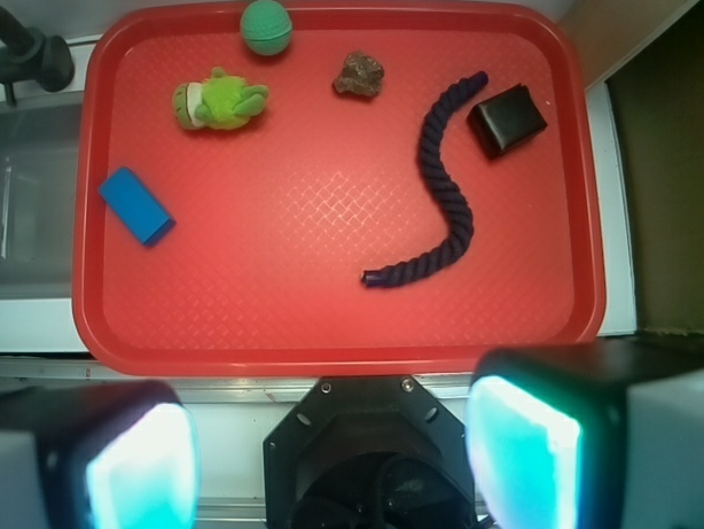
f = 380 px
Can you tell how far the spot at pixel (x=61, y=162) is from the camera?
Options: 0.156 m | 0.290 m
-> 0.290 m
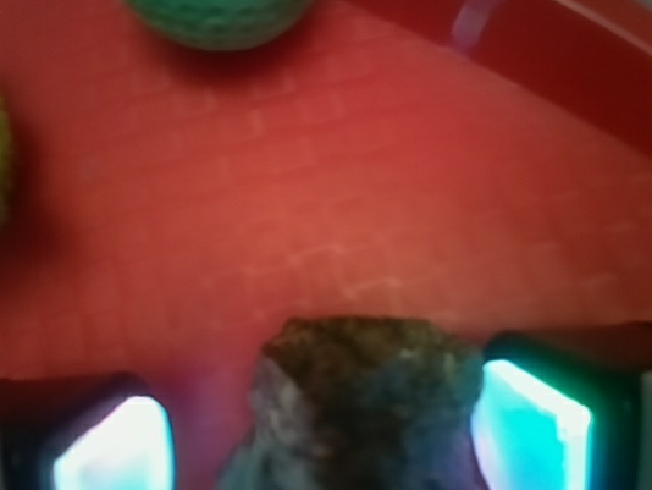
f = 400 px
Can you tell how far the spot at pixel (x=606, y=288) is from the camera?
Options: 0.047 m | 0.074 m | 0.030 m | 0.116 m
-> 0.074 m
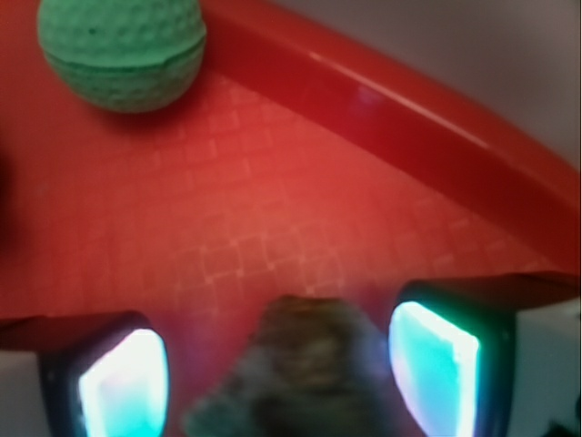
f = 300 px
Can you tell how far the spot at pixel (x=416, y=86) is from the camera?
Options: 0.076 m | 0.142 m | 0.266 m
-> 0.076 m
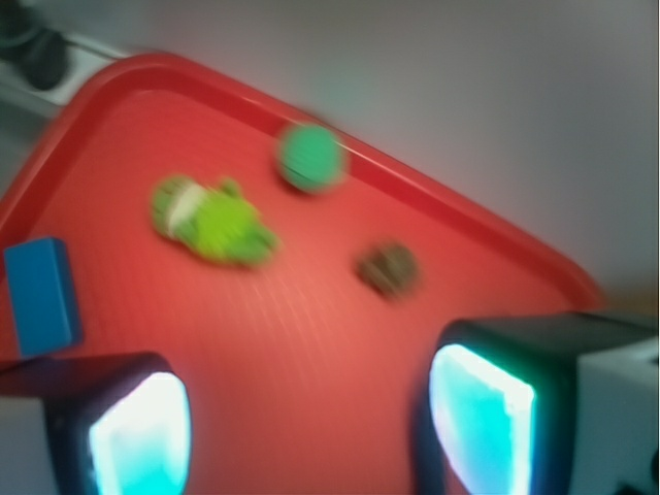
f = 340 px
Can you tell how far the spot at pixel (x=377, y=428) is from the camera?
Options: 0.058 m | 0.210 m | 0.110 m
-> 0.210 m
